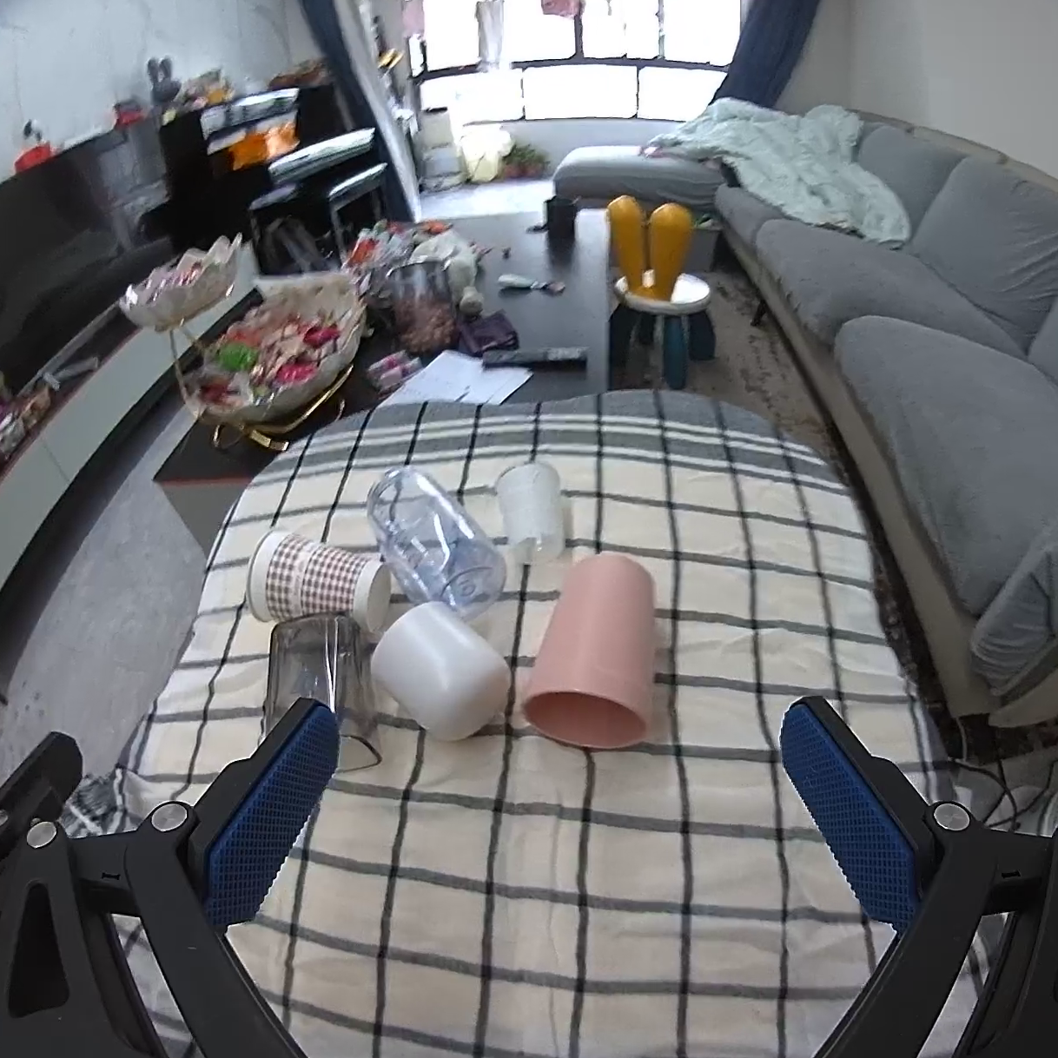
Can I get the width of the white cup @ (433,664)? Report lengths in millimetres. 79 mm
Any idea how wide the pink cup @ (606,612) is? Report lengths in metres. 0.063 m
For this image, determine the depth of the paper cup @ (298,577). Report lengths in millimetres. 333 mm
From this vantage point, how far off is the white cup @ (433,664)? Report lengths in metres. 0.291 m
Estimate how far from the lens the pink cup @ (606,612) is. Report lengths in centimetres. 30.4 cm
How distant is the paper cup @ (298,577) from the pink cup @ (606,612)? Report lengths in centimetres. 20.7 cm
